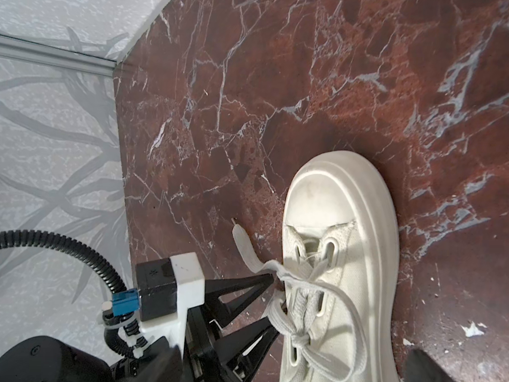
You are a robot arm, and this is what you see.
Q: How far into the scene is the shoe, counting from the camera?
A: It's 187 mm away.
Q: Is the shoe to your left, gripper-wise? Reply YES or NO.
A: NO.
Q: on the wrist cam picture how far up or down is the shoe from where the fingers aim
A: Go 87 mm down.
